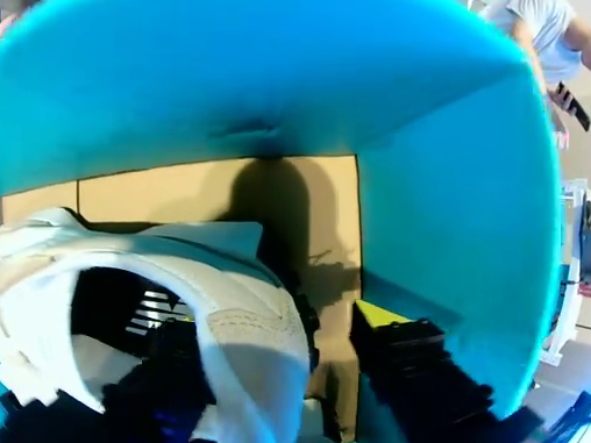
The distance from the camera to the spot at pixel (x=130, y=51) is four centimetres.
Given the spot at pixel (x=113, y=199) and the spot at pixel (x=488, y=135), the farther one from the lens is the spot at pixel (x=113, y=199).
Measured in 3D, the distance from the spot at pixel (x=385, y=120) to the spot at pixel (x=488, y=135) is five centimetres.
From the spot at pixel (x=407, y=147) to the spot at pixel (x=312, y=293) it is eleven centimetres.
The estimated depth of the spot at pixel (x=349, y=262) from the camera is seventeen centimetres.
The camera's distance to the spot at pixel (x=407, y=147) comes out to eleven centimetres.
From the lens, the spot at pixel (x=312, y=293) is about sixteen centimetres away.
